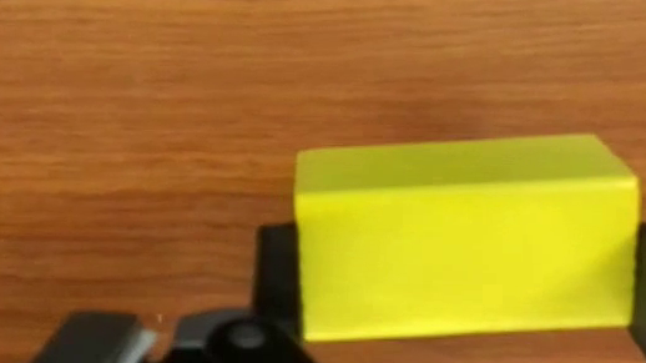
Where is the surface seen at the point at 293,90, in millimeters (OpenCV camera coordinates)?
(-9, -28, 283)

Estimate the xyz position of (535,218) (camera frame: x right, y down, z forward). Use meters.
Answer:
(0.038, 0.007, 0.163)

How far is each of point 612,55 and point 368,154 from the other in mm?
131

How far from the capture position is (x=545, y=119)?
0.938ft

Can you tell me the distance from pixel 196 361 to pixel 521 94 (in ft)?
0.615

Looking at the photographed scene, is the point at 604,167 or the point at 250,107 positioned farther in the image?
the point at 250,107

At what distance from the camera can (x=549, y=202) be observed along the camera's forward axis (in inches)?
6.38

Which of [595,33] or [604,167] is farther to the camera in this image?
[595,33]

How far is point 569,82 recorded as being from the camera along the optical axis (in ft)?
0.931

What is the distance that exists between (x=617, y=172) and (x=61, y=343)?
0.332 feet

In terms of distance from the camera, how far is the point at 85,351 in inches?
4.46

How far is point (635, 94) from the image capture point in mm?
285

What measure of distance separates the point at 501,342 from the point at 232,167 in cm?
10.5

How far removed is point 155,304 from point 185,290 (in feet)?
0.036

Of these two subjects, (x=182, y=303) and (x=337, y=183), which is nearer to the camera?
(x=337, y=183)

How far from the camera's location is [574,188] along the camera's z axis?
6.35 inches

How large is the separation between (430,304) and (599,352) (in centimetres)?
15.5

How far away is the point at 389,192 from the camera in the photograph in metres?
0.164

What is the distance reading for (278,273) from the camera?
141mm

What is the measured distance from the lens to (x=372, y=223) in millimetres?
164

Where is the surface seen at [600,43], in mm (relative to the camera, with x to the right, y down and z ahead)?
(85, -43, 282)
